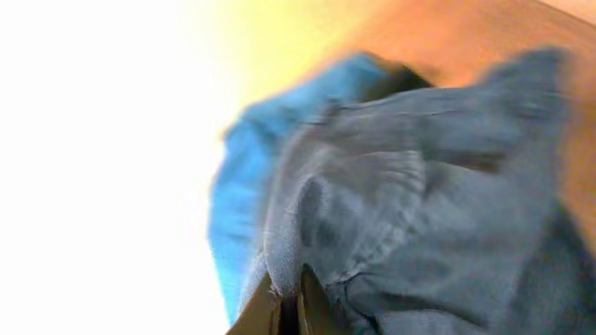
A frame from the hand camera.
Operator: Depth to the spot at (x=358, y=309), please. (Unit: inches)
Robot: Looks like 9 in.
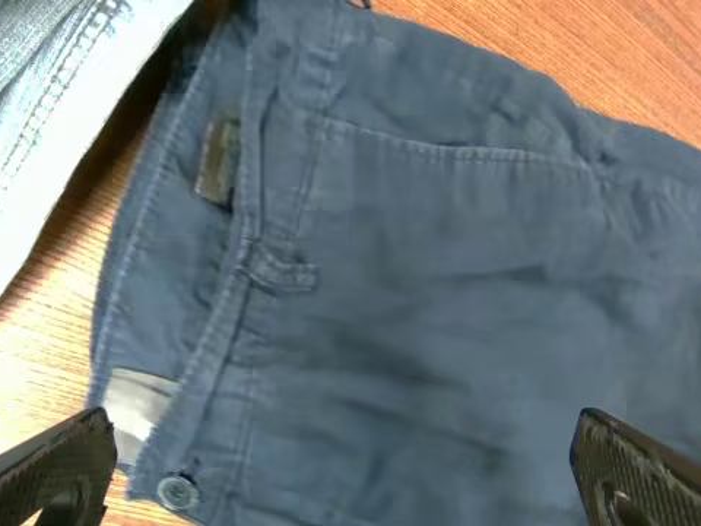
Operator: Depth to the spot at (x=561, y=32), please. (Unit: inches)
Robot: Looks like 11 in.
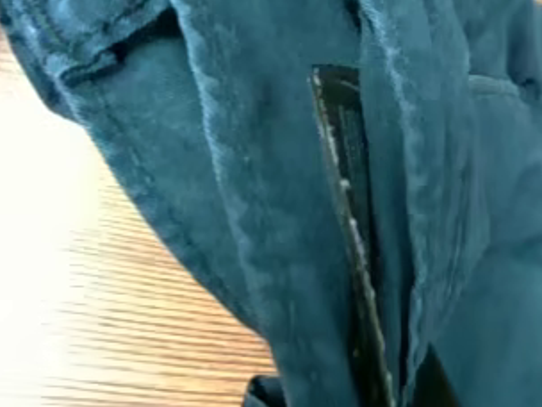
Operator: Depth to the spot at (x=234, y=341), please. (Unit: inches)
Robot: Looks like 9 in.
